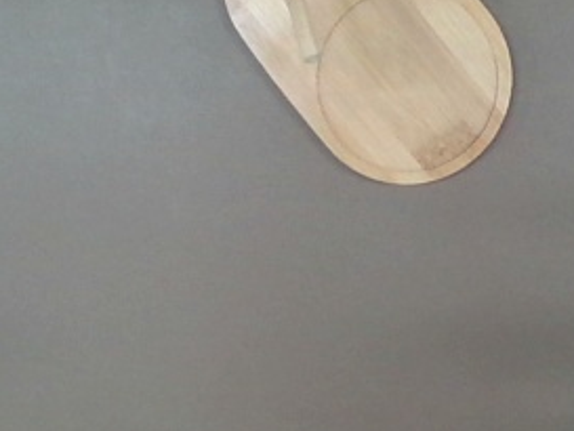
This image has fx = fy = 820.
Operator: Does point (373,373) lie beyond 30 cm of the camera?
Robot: yes
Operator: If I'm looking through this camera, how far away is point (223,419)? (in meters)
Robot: 0.590 m
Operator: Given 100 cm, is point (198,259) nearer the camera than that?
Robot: yes
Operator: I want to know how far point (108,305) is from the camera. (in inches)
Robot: 23.2 in
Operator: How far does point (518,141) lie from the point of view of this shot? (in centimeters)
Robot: 54.7 cm
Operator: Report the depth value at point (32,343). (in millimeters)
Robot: 598 mm
